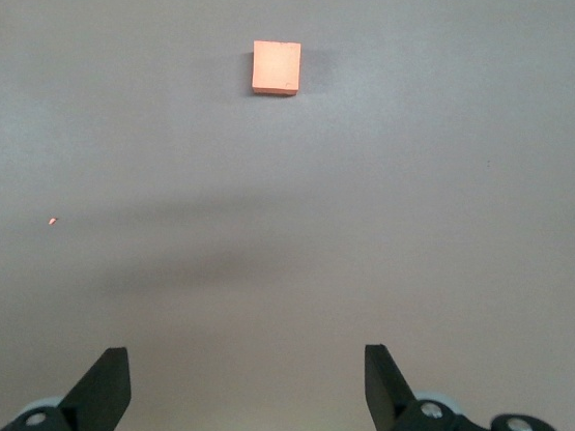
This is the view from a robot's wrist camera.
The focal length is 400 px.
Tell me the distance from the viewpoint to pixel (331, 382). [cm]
About 67.5 centimeters
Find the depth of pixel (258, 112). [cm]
About 58.7 centimeters
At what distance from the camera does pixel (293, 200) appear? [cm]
About 61.3 centimeters
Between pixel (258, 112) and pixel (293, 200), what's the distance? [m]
About 0.142 meters
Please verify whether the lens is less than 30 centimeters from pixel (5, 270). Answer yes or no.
No
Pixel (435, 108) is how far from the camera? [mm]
About 591 millimeters
